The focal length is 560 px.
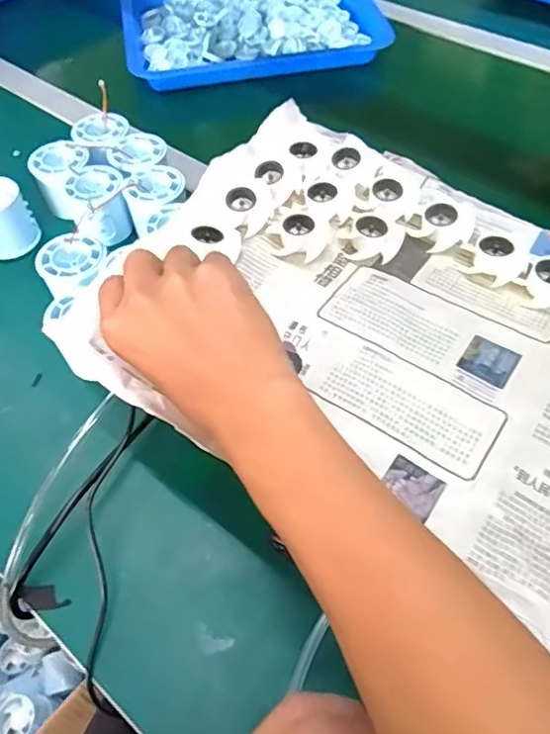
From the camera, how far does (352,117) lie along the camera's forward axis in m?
0.853

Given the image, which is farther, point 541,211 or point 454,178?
point 454,178

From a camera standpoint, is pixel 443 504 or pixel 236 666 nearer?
pixel 443 504

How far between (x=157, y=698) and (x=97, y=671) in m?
0.039

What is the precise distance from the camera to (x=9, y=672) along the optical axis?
0.846 meters

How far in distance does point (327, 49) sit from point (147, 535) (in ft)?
2.024

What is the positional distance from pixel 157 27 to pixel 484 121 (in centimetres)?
49.4

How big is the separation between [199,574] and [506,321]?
253 mm

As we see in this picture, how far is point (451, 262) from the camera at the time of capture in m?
0.387

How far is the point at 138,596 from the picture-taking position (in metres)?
0.351

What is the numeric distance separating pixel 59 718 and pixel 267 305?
0.490 m

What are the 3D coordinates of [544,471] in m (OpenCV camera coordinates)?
(0.142, 0.055, 0.294)

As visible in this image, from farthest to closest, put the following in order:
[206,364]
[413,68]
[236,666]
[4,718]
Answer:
[413,68], [4,718], [236,666], [206,364]

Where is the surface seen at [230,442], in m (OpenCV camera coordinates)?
(-0.020, 0.035, 0.260)

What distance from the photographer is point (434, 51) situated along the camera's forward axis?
794 millimetres

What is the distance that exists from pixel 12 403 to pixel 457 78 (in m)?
0.752

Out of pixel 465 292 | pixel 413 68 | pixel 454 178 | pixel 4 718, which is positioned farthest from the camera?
pixel 454 178

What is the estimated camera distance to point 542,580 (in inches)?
10.30

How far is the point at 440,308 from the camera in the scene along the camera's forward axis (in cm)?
36.2

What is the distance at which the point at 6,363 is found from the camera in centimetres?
47.6

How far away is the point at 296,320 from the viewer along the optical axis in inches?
14.16

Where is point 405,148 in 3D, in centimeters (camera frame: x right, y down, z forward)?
(20.8, -34.8, 89.4)

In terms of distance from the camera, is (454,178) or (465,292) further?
(454,178)
